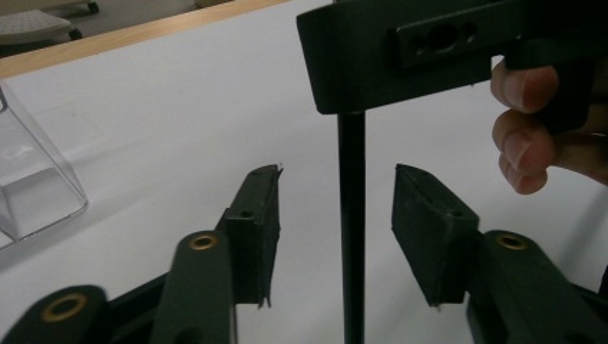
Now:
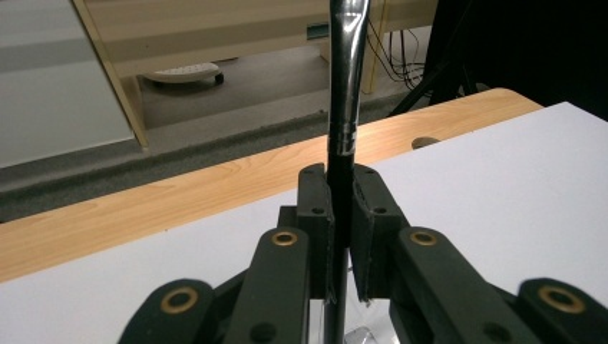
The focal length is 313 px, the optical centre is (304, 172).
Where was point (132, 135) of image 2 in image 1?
out of view
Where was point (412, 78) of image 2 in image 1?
hidden
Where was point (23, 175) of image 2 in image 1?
out of view
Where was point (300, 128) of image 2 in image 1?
hidden
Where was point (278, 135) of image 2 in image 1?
hidden
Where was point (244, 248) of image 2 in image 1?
out of view
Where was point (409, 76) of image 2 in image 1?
hidden
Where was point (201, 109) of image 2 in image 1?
hidden
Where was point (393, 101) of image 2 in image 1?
hidden
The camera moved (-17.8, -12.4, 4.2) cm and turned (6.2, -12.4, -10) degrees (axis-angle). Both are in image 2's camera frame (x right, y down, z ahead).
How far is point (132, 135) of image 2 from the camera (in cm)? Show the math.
Match in image 1: out of view, so can't triangulate
Estimated depth ≈ 130.0 cm
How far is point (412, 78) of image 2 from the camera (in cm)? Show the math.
Match in image 1: hidden, so can't triangulate
Estimated depth ≈ 184.2 cm
